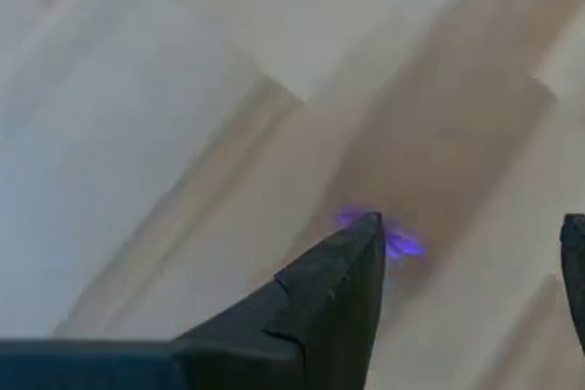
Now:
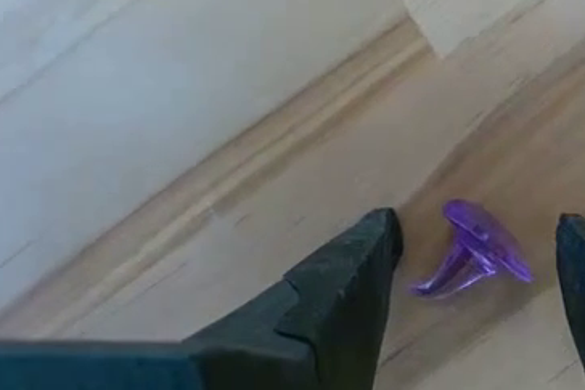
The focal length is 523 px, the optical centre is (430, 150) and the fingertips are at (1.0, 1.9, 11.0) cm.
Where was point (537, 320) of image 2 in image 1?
[448, 285]
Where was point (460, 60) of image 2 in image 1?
[321, 97]
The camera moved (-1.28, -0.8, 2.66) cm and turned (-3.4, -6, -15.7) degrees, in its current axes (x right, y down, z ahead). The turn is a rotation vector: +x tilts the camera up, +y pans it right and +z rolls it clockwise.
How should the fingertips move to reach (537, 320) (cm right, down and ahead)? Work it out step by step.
In image 1: (448, 285)
Lens distortion: small
Without the rotation = (448, 285) rotated by (3.4, 6, 15.7) degrees = (469, 261)
Parallax in x = 469 - 537 = -68 px
Pixels from centre = 469 - 430 = 39 px
Depth = (focal length · move right - pixels from centre · move ahead) / parallax = (523 · (-1.28) - 39 · 2.66) / (-68) = (-669.44 - 103.74) / (-68) = -773.18 / (-68) = 11.4 cm
Right of the camera = (x - centre x) · depth / focal length = (537 - 430) · 11.4 / 523 = 2.3 cm
Down from the camera = (y - centre y) · depth / focal length = (320 - 150) · 11.4 / 523 = 3.7 cm
Offset = (right, down, depth) - fingertips = (2.3, 3.7, 11.4) - (1.0, 1.9, 11.0) = (1.3, 1.8, 0.4) cm
Would closing now pinch that exact spot? no
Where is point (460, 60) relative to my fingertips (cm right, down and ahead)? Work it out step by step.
In image 1: (321, 97)
Lens distortion: small
Without the rotation = (321, 97) rotated by (3.4, 6, 15.7) degrees = (398, 47)
Parallax in x = 398 - 460 = -62 px
Pixels from centre = 398 - 430 = -32 px
Depth = (focal length · move right - pixels from centre · move ahead) / parallax = (523 · (-1.28) - (-32) · 2.66) / (-62) = (-669.44 - (-85.12)) / (-62) = -584.32 / (-62) = 9.4 cm
Right of the camera = (x - centre x) · depth / focal length = (460 - 430) · 9.4 / 523 = 0.5 cm
Down from the camera = (y - centre y) · depth / focal length = (60 - 150) · 9.4 / 523 = -1.6 cm
Offset = (right, down, depth) - fingertips = (0.5, -1.6, 9.4) - (1.0, 1.9, 11.0) = (-0.5, -3.5, -1.6) cm
Would closing now pinch that exact spot? no
